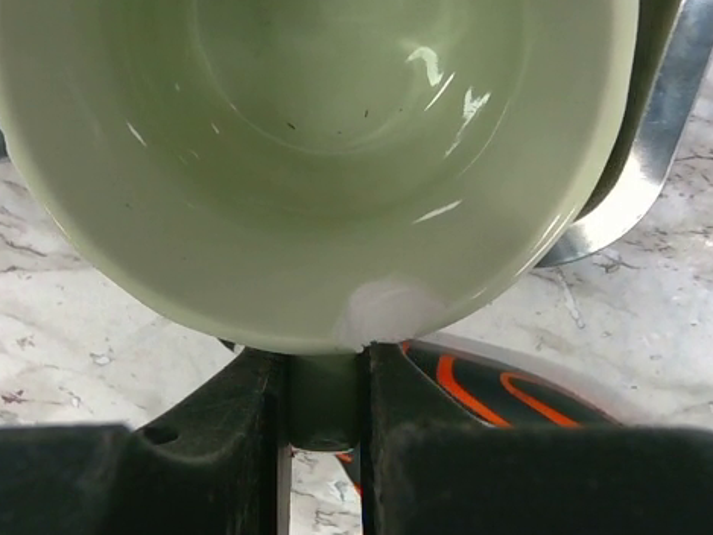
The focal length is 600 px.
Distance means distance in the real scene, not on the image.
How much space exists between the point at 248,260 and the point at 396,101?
0.233 feet

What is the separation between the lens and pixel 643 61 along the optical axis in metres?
0.144

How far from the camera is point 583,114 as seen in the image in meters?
0.095

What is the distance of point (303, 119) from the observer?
15.5 cm

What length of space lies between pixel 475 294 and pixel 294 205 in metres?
0.048

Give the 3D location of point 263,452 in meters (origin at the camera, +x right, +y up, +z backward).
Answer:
(-0.012, -0.023, -0.076)

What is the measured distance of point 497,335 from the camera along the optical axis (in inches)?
7.69

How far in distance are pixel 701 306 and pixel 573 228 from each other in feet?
0.160

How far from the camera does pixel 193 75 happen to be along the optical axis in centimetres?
13.4

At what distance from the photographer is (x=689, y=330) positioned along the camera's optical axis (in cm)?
17.9

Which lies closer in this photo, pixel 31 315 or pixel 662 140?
pixel 662 140

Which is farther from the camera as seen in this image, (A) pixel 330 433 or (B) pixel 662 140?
(B) pixel 662 140

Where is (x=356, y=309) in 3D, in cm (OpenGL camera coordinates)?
(0.0, -0.7, -10.8)

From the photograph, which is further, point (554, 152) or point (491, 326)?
point (491, 326)

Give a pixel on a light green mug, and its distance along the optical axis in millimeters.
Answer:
[309,72], 155 millimeters

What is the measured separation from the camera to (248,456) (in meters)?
0.067

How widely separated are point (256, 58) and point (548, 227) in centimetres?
9.0

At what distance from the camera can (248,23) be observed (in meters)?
0.147
